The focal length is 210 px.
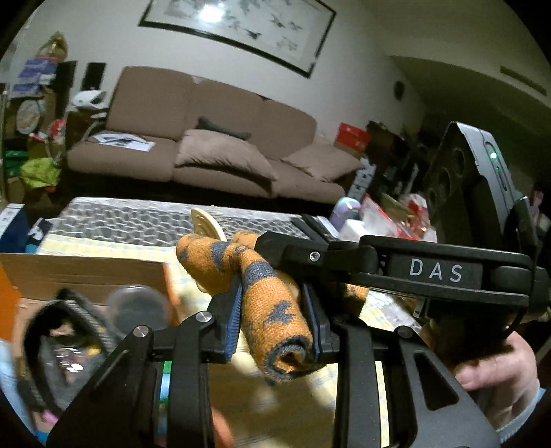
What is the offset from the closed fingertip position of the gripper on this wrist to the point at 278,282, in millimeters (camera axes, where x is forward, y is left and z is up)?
(-37, -2, 7)

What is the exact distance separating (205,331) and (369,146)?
2701mm

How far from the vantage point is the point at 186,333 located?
0.064 m

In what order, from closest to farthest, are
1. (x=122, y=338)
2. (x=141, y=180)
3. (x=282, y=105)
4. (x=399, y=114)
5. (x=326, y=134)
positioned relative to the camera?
(x=122, y=338), (x=141, y=180), (x=282, y=105), (x=326, y=134), (x=399, y=114)

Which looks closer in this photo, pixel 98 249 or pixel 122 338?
pixel 122 338

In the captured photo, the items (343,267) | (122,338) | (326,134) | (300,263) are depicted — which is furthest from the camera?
(326,134)

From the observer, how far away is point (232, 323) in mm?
76

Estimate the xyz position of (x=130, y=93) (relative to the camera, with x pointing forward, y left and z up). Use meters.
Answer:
(1.036, 1.017, 0.908)

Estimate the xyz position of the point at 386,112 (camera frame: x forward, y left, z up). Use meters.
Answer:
(2.423, -1.601, 1.552)

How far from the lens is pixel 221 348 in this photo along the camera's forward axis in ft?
0.209

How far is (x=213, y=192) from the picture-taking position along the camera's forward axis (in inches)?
42.50

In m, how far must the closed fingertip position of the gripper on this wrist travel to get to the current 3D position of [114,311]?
0.207

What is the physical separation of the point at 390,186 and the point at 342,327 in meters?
3.186

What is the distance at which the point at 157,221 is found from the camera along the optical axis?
1.543 ft

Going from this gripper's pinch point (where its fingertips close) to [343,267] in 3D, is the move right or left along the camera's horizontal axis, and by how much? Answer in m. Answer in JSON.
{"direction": "right", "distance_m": 0.029}

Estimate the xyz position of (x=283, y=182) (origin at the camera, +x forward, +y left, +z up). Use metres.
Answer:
(1.268, -0.056, 0.241)

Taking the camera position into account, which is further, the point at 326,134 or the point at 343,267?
the point at 326,134

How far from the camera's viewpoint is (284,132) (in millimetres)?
1722

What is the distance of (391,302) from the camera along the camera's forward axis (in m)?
0.504

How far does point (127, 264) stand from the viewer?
227 millimetres

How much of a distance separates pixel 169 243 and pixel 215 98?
4.470 feet

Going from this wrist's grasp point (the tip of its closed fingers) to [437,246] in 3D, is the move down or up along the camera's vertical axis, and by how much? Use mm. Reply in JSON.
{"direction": "up", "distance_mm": 27}

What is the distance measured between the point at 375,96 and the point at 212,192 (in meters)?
2.489

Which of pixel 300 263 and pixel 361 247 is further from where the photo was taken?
pixel 300 263

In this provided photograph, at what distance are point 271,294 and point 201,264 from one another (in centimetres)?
6.5

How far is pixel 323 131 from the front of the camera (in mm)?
2140

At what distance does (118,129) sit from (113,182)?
60.9 cm
